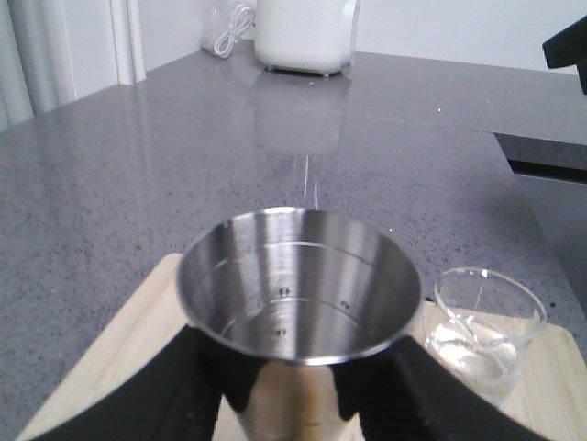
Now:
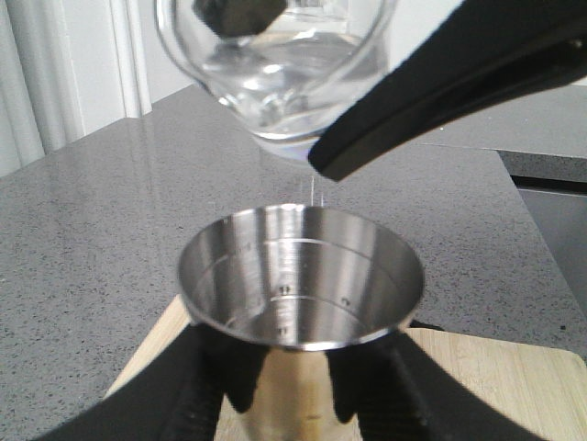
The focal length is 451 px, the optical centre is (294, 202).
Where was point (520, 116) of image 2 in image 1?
[519, 101]
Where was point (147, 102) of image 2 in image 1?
[141, 69]
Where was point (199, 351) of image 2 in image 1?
on the gripper
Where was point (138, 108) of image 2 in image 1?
[131, 75]
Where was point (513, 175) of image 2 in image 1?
[509, 160]
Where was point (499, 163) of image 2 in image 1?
[496, 145]
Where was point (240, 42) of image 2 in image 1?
moved
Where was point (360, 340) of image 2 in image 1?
on the gripper
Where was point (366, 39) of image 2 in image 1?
moved
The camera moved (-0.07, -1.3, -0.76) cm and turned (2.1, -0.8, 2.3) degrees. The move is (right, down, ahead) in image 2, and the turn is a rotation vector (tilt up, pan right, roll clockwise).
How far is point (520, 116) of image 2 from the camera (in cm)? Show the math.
Match in image 1: (519, 101)
Lens distortion: small
Without the rotation = (519, 101) rotated by (-2.1, 0.8, -2.3) degrees = (521, 109)
Shift in y = 109 − 116 = -7 px, too small to triangulate
Depth by eye ≈ 91.1 cm
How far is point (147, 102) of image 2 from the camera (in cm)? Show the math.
Match in image 1: (141, 69)
Lens distortion: small
Without the rotation = (141, 69) rotated by (-2.1, 0.8, -2.3) degrees = (145, 93)
Shift in y = 93 − 102 = -9 px, too small to triangulate
Depth by eye ≈ 84.3 cm
